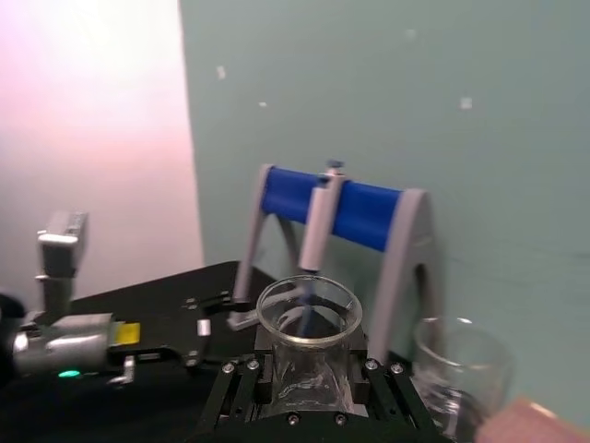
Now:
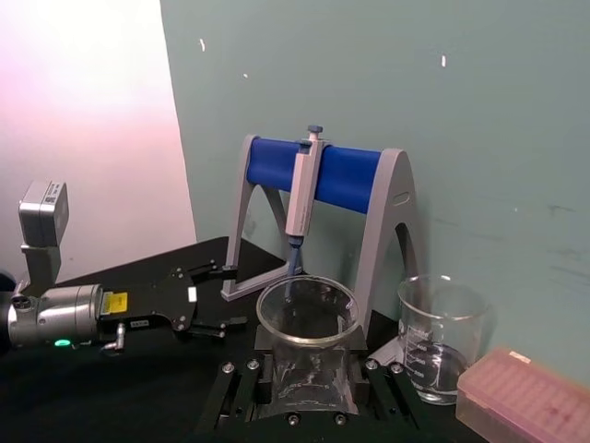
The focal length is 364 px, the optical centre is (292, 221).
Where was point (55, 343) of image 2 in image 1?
[61, 374]
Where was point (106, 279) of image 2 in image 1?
[112, 301]
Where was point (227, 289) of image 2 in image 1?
[236, 318]
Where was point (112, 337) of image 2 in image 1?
[119, 368]
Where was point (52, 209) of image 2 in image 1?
[74, 240]
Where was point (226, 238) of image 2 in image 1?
[234, 264]
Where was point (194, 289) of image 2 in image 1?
[205, 322]
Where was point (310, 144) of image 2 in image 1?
[328, 179]
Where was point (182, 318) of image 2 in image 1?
[193, 353]
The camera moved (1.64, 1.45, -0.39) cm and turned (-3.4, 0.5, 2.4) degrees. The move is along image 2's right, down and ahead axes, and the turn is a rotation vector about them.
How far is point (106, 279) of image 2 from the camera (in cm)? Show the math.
Same point in image 1: (112, 301)
Lens distortion: small
Without the rotation = (112, 301) rotated by (3.4, -0.5, -2.4) degrees = (113, 286)
Disparity in x = 113 - 106 = 7 px, too small to triangulate
Depth ~ 71.7 cm
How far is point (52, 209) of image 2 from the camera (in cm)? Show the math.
Same point in image 1: (74, 240)
Lens distortion: small
Without the rotation = (74, 240) rotated by (3.4, -0.5, -2.4) degrees = (71, 228)
Disparity in x = 71 - 52 = 19 px
Pixels from centre = 71 - 292 = -221 px
Depth = (focal length * move right - pixels from centre * move ahead) / disparity = (364 * 1.64 - (-221) * (-0.39)) / 19 = (596.96 - 86.19) / 19 = 510.77 / 19 = 26.9 cm
